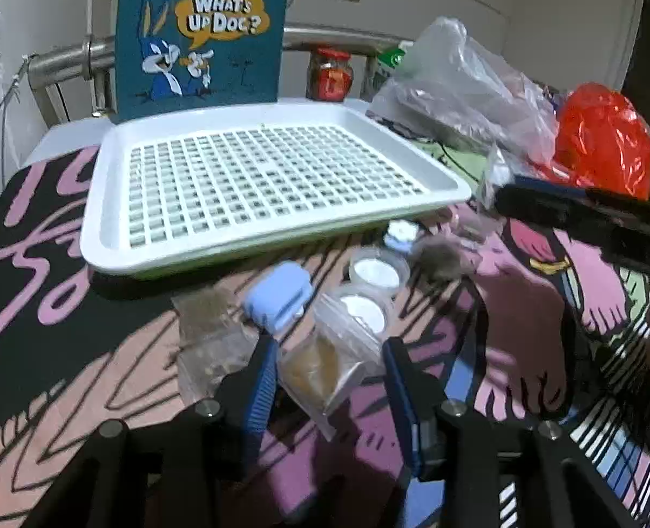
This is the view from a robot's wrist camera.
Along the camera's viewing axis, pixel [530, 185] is 6.6 in out.
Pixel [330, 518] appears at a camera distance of 4.3 in.
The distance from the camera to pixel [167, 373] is 5.9 in.
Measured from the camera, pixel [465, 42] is 14.8 in away.
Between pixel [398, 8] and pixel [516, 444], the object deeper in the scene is pixel [398, 8].
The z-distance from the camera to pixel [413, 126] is 19.1 in.
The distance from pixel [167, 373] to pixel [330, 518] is 4.2 in.
